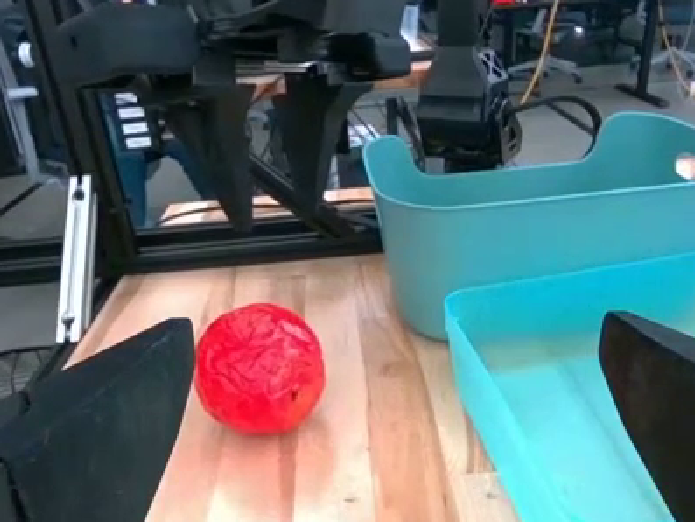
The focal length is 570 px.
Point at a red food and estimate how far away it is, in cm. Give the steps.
Position in the image: (261, 368)
Edges: (259, 303), (259, 433)
Size in the image = 433 - 303 = 130 px
Actual size ≈ 7.6 cm
Distance = focal length * actual size / size in the image = 570 * 7.6 / 130 = 33.3 cm
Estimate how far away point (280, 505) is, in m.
0.312
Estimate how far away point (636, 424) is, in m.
0.097
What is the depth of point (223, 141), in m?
0.263
